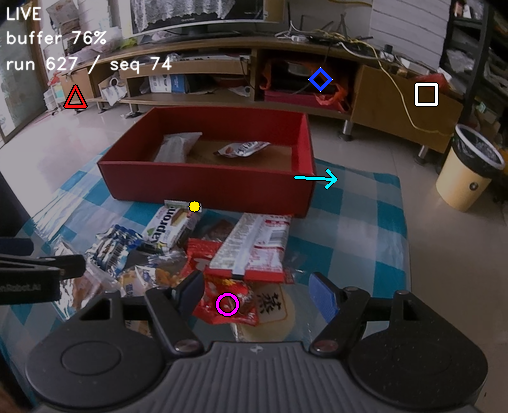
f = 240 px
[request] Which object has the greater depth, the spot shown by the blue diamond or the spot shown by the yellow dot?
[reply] spot shown by the blue diamond
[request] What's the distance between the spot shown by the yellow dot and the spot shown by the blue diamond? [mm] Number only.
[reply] 841
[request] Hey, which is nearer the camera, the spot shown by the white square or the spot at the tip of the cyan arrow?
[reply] spot at the tip of the cyan arrow
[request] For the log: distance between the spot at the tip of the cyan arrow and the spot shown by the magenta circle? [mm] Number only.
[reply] 271
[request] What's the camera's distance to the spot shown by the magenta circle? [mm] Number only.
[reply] 167
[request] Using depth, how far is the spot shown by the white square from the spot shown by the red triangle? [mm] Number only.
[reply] 2000
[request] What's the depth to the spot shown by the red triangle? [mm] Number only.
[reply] 1130
